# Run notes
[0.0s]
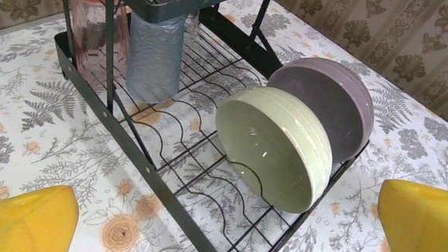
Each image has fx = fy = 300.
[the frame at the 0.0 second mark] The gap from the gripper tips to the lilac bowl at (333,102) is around 30.5 cm.
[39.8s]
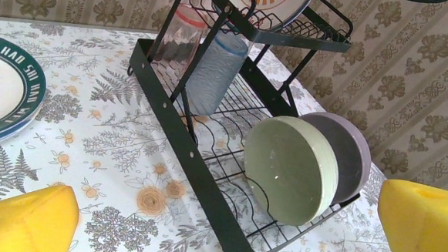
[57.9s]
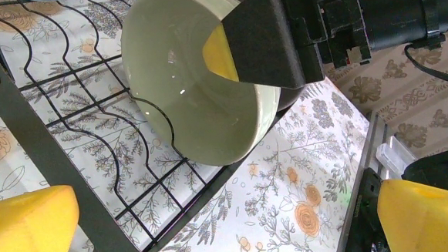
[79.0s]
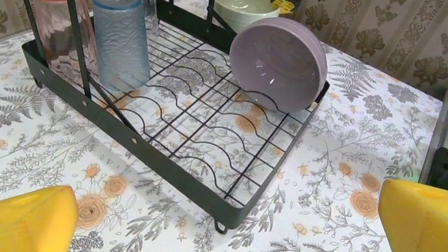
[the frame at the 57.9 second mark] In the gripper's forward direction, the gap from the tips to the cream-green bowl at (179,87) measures 20.0 cm.
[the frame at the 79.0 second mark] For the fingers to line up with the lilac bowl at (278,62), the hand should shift 9.1 cm right.
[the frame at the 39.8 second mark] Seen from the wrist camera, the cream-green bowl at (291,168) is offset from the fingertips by 10.8 cm right.
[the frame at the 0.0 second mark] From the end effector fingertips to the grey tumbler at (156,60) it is 32.0 cm.
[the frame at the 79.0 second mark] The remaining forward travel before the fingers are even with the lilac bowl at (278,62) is 38.2 cm.
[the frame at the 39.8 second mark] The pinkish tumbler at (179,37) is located 42.9 cm from the end effector's fingertips.
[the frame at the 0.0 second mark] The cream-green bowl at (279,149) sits 38.5 cm from the camera.
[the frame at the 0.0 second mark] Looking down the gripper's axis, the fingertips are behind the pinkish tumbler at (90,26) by 30.4 cm.
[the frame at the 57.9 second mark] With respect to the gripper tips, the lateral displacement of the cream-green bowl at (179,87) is 4.3 cm left.
